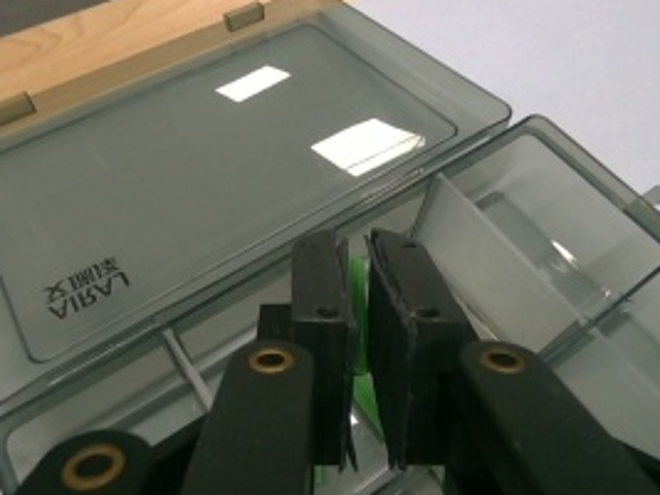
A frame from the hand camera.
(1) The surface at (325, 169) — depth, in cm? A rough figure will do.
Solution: Around 22 cm
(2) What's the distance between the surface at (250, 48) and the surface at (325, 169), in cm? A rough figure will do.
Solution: Around 8 cm
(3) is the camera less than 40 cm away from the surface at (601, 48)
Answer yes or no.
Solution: Yes
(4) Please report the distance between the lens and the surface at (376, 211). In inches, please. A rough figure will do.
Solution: Around 7 in
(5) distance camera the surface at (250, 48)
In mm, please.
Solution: Around 253 mm
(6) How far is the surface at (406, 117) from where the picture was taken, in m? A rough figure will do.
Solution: Around 0.23 m
